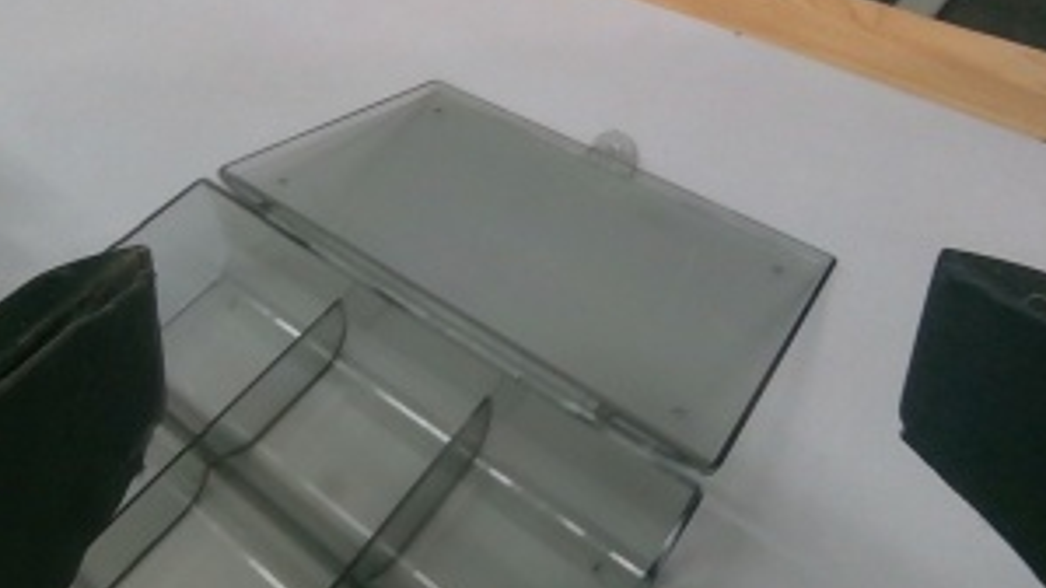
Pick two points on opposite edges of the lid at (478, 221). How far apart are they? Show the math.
Physical span: about 20.6 cm
Endpoints: (305, 135), (771, 368)
Span in the image = sqrt((771 - 305)^2 + (368 - 135)^2) = 521 px
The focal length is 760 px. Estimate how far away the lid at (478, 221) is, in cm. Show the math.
Distance from the camera = focal length * physical span / span in the image = 760 * 20.6 / 521 = 30.0 cm
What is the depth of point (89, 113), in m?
0.351
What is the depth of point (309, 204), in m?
0.304
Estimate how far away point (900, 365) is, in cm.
24.3
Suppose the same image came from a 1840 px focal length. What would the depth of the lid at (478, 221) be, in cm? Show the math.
Distance from the camera = focal length * physical span / span in the image = 1840 * 20.6 / 521 = 72.8 cm
